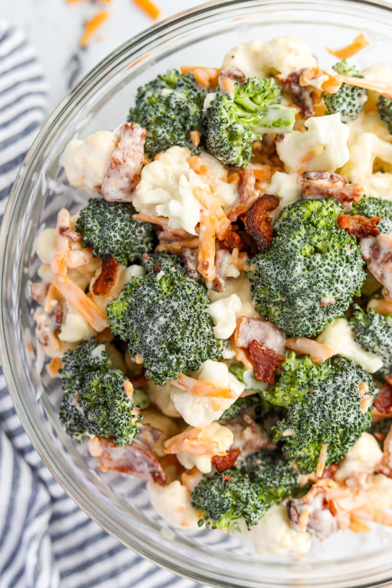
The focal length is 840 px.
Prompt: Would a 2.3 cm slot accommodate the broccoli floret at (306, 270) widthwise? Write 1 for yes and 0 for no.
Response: 0

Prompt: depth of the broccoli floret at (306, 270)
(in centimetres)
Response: 29.0 cm

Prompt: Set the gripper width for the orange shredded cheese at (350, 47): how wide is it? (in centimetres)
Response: 0.5 cm

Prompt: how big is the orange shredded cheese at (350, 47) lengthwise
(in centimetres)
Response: 1.5 cm

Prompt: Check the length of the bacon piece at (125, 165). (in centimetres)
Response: 2.9 cm

